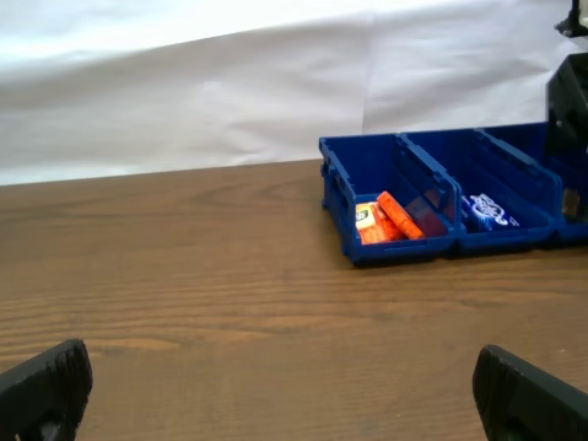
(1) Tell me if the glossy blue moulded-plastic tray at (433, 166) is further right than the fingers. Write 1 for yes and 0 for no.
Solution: 1
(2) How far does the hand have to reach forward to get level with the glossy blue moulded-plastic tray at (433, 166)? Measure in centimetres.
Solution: 31 cm.
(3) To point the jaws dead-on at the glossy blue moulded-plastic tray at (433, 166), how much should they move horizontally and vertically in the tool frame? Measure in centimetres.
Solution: 14 cm to the right, 5 cm down.
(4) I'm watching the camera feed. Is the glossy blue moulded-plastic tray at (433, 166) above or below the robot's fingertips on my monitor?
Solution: Above.
